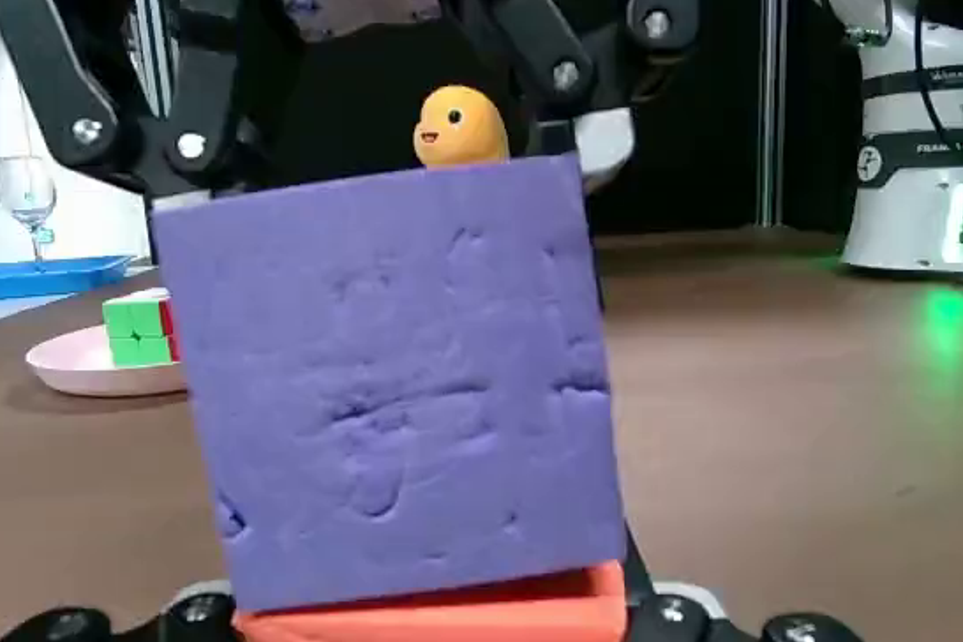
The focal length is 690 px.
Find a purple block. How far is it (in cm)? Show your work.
Position in the image: (388, 332)
Opposite edges: (364, 179), (425, 589)
Size in the image = √((425 − 364)² + (589 − 179)²) = 415 px
Real size ≈ 5.7 cm
Distance from the camera = focal length × real size / size in the image = 690 × 5.7 / 415 = 9.5 cm
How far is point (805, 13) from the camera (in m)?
1.259
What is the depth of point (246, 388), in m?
0.093
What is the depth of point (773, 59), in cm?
131.8
